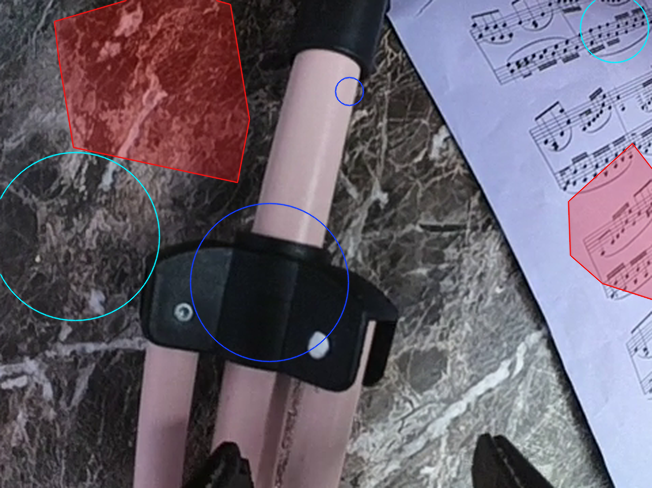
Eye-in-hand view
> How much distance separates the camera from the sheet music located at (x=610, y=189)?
15.6 cm from the camera.
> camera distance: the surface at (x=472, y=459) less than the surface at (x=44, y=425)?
yep
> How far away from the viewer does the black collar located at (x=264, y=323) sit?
Somewhere near 10.3 cm.
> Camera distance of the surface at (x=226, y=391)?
Roughly 10.8 cm from the viewpoint.
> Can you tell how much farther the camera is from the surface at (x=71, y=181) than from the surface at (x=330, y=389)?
Roughly 5.8 cm farther from the camera.
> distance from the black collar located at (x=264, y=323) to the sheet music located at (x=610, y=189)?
Roughly 14.0 cm.
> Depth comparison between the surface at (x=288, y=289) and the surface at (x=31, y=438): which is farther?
The surface at (x=31, y=438).
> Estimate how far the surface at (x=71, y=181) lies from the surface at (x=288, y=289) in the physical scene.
I'd say 10.6 cm.
